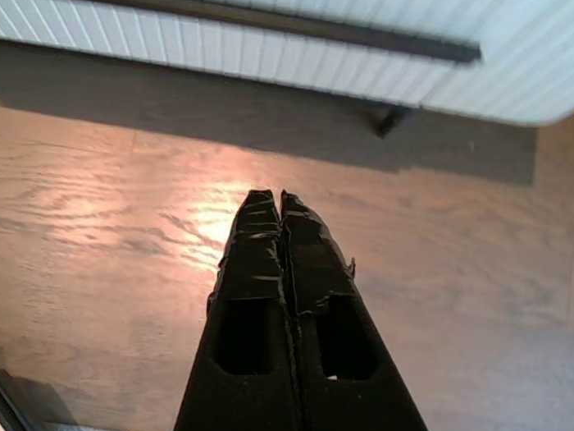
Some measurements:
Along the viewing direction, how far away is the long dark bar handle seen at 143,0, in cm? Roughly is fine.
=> 47
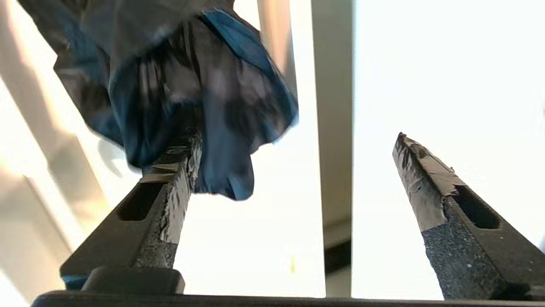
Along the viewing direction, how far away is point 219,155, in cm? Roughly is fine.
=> 19
